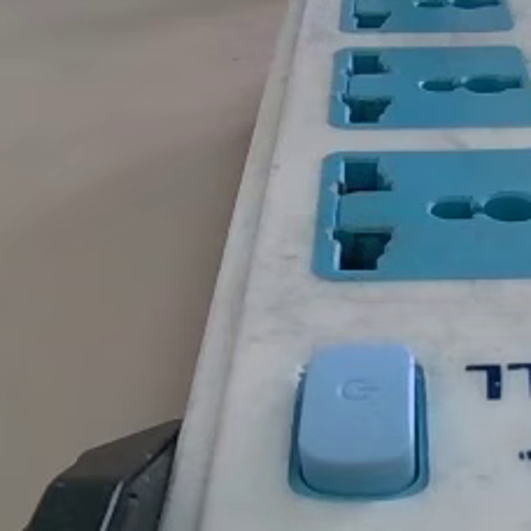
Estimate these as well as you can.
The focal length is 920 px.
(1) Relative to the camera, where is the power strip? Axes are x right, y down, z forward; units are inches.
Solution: 0.4, 0.4, 3.2
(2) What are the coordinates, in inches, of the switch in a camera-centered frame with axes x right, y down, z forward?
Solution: 0.0, 0.1, 3.4
